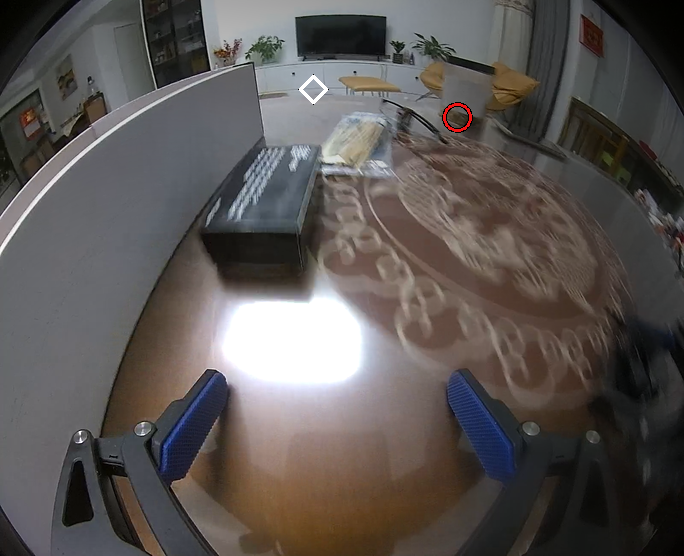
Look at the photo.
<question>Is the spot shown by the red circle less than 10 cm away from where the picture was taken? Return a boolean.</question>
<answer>false</answer>
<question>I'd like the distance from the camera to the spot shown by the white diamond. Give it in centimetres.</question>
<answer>approximately 202.1 cm</answer>
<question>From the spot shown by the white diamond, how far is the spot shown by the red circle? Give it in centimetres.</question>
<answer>approximately 248.6 cm</answer>
